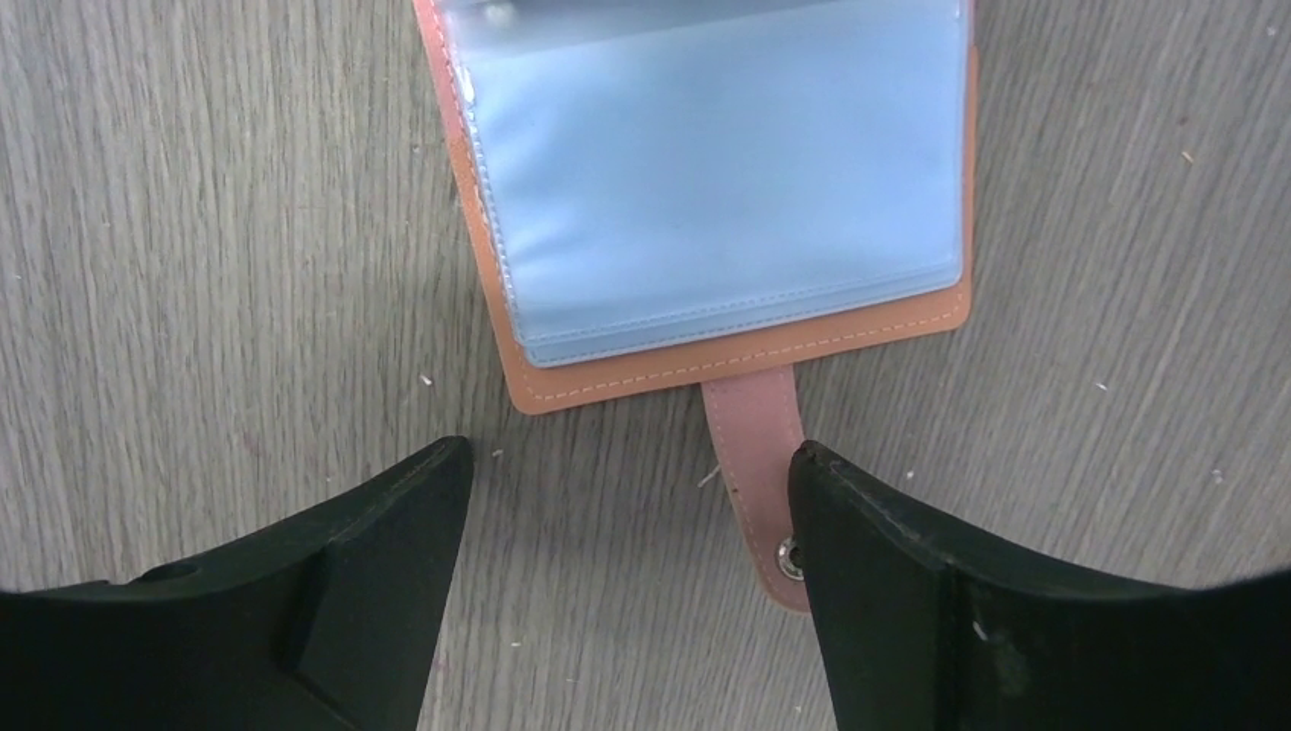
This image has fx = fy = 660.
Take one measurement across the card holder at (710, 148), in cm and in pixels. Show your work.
Physical size: about 10.5 cm
Edge pixels: (487, 305), (969, 305)
Size in pixels = 969 - 487 = 482 px
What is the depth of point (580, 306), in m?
0.134
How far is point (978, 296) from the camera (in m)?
0.150
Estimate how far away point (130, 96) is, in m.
0.122
